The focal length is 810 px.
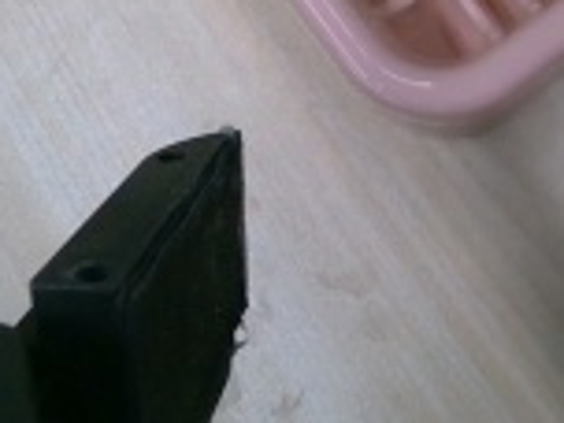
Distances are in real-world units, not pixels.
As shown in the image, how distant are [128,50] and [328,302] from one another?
0.068 meters

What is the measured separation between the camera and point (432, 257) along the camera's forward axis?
16.2cm

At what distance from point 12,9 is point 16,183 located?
3.8 centimetres

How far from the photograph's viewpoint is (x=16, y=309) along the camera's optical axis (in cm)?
18.5

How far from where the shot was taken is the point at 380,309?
0.165 m

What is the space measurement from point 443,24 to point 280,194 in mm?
50

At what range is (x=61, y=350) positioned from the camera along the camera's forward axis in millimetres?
71

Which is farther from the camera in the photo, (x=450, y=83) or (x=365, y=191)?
(x=365, y=191)

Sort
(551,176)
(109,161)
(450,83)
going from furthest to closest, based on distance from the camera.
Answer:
(109,161) > (551,176) > (450,83)

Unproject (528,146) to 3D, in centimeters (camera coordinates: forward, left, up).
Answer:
(15.5, -4.9, 1.3)

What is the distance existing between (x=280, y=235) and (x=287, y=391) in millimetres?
32

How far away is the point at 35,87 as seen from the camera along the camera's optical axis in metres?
0.182

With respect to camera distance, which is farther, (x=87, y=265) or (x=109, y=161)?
(x=109, y=161)

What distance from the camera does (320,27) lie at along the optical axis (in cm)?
13.1

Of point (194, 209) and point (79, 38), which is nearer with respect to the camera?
point (194, 209)

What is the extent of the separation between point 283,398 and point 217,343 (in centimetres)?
8.3

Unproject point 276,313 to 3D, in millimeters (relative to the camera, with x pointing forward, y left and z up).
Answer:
(171, 0, -21)

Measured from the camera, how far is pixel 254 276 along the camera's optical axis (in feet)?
0.563

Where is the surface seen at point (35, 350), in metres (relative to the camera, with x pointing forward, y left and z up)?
(0.072, 0.020, -0.011)

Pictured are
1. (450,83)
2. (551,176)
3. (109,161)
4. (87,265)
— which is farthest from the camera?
(109,161)

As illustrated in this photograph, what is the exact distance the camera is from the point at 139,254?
0.241 feet

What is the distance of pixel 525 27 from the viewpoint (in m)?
0.123
